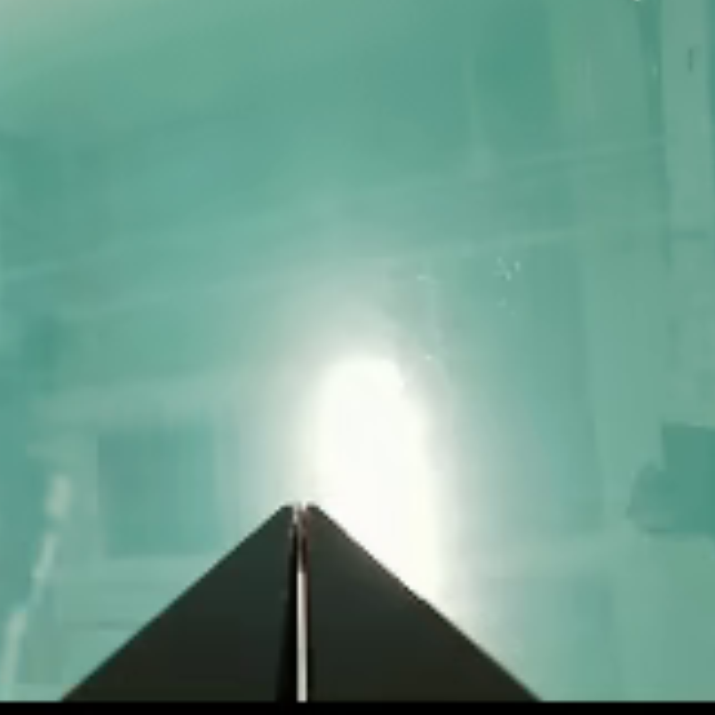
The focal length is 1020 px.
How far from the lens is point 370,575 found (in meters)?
0.138

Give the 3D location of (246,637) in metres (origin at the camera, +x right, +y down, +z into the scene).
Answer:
(-0.013, 0.033, 0.117)

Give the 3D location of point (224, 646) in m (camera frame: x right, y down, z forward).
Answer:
(-0.015, 0.033, 0.114)

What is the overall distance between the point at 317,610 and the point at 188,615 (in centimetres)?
1.9

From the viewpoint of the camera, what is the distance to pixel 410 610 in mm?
128

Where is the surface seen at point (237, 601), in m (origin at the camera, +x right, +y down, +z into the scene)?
(-0.015, 0.031, 0.127)

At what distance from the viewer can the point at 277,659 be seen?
0.114 meters

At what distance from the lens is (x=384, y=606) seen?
128 mm

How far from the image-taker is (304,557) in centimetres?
14.6

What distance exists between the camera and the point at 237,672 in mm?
108

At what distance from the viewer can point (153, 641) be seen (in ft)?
0.374

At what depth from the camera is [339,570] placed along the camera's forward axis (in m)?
0.141

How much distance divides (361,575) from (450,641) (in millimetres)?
22

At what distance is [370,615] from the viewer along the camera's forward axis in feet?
0.410
